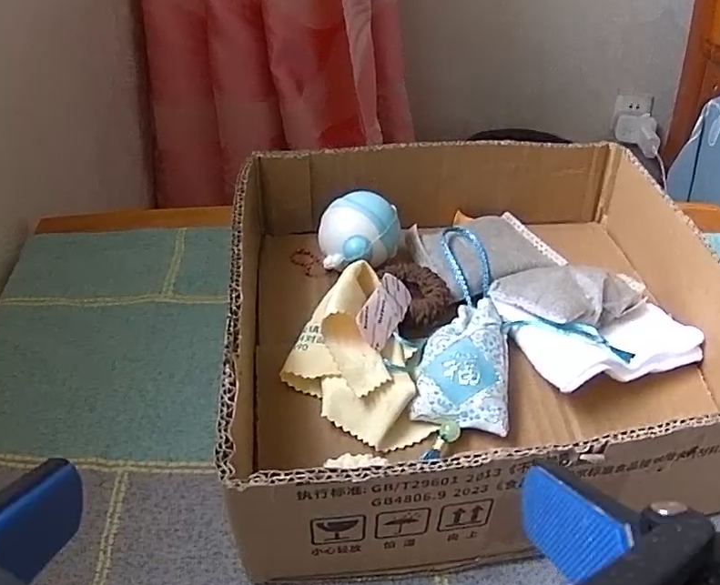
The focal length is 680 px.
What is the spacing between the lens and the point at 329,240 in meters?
0.384

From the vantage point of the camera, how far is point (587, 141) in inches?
51.89

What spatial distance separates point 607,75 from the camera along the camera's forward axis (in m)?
1.237

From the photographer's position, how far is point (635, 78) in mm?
1239

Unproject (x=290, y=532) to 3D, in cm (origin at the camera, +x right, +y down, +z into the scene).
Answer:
(-2.4, 8.7, 23.5)

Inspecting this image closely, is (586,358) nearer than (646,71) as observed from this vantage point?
Yes

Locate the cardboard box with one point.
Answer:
(512, 505)

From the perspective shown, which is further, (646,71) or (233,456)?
(646,71)

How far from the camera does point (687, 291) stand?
35.4 cm

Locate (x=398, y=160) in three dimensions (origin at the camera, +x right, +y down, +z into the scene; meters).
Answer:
(0.024, -0.082, 0.420)

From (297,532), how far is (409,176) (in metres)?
0.256

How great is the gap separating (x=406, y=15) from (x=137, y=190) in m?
0.623

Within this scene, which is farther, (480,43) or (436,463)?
(480,43)

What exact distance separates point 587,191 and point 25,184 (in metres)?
0.409

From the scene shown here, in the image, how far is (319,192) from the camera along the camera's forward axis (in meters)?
0.425

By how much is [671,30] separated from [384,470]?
127.3 cm

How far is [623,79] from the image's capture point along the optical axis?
124.0 centimetres

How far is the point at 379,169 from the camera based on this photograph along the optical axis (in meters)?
0.421
